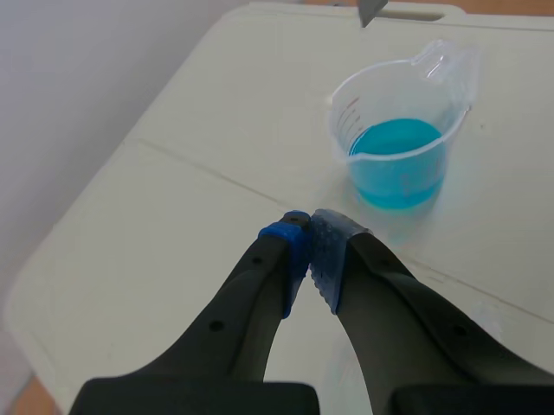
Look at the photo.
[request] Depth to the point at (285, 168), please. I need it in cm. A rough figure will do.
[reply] 35 cm.
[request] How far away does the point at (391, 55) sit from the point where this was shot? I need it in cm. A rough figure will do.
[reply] 36 cm.
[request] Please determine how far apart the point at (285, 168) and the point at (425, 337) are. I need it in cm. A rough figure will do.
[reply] 29 cm.
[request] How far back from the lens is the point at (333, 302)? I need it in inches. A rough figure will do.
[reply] 5 in.
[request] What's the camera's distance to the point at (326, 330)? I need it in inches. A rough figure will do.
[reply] 10 in.
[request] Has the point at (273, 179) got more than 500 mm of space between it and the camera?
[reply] No.
